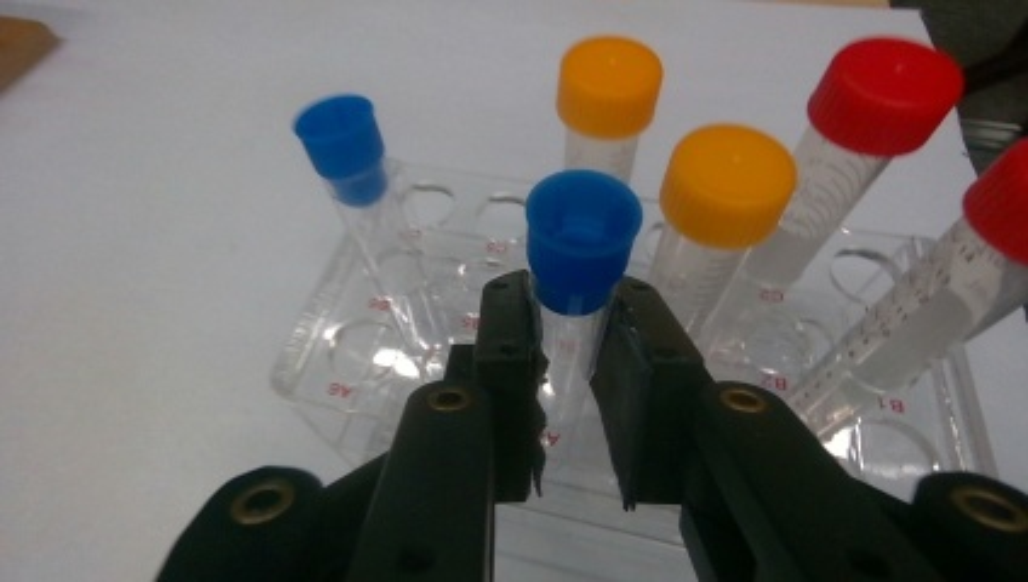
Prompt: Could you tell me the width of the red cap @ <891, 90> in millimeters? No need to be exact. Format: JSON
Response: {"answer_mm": 20}

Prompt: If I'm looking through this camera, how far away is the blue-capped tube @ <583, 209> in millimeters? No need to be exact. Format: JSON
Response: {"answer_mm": 70}

